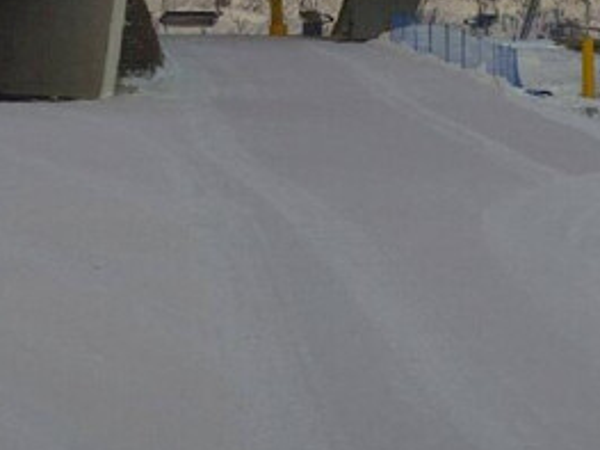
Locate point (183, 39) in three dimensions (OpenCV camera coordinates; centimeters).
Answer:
(-367, -585, 5919)

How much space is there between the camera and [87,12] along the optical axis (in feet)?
134

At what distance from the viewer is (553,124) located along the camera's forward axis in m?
35.0

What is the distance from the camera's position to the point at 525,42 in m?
51.1

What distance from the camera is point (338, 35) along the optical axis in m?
63.4

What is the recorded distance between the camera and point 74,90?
4123cm

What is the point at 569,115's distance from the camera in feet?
122

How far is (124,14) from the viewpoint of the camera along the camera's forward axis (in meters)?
39.4

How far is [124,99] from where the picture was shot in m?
38.2

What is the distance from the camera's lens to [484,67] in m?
45.5
